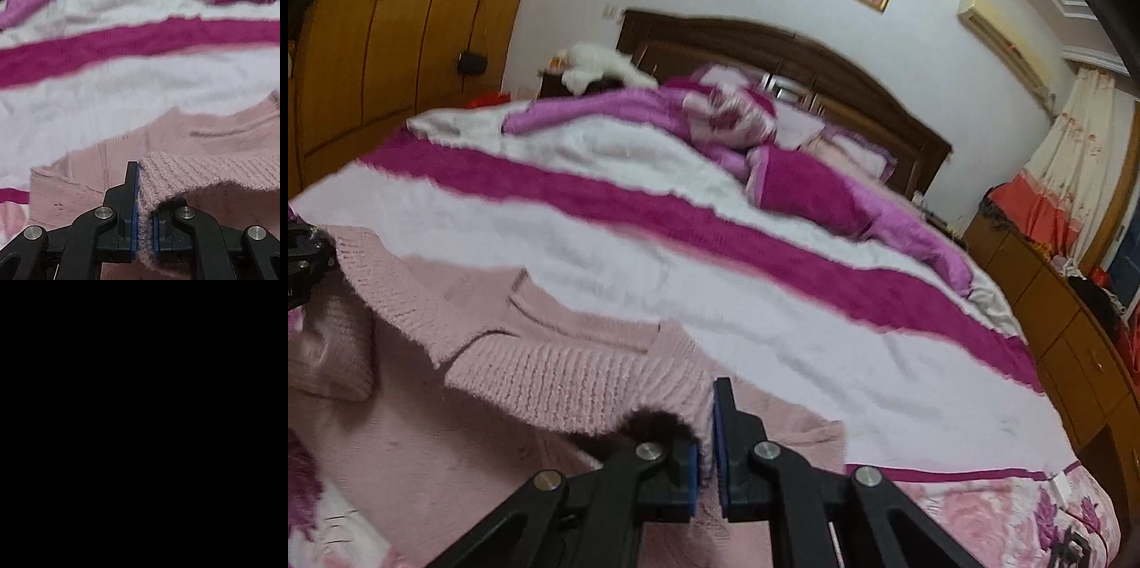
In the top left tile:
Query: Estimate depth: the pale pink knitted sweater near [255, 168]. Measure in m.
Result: 0.114 metres
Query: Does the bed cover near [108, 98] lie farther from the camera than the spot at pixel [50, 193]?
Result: Yes
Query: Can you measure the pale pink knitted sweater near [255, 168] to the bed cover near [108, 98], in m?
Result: 0.210 metres
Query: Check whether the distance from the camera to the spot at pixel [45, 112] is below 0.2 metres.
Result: No
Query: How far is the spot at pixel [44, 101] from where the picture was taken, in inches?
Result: 11.2 inches
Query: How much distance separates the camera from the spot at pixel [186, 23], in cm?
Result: 42.3 centimetres
